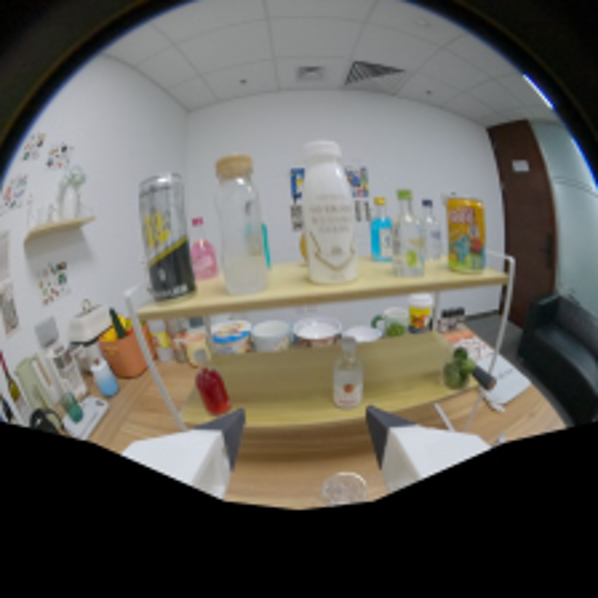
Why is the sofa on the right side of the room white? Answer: It isn't white; it's black.
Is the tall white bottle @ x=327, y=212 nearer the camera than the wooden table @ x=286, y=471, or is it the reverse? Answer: tall white bottle
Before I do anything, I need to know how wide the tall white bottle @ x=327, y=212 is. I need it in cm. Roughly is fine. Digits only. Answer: 5
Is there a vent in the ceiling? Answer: Yes, there is a vent in the ceiling.
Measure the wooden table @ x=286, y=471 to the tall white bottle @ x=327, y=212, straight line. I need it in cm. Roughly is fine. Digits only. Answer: 41
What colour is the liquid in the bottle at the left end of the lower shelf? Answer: The liquid in that bottle is red.
